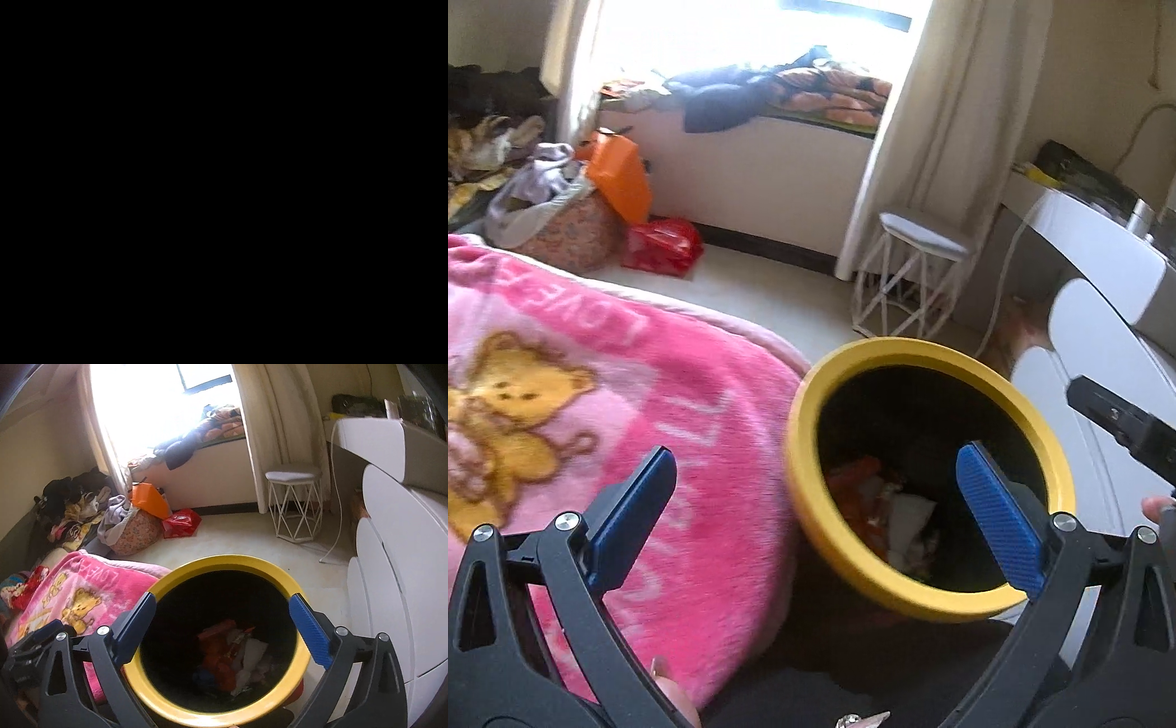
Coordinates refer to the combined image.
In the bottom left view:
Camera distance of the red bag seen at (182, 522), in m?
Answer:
1.483
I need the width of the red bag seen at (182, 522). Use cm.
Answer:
37.4
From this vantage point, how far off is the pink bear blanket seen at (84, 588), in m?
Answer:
0.377
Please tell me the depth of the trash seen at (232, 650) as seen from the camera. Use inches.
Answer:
12.8
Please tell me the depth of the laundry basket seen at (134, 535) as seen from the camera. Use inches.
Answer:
55.2
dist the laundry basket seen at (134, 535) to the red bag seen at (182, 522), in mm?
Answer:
456
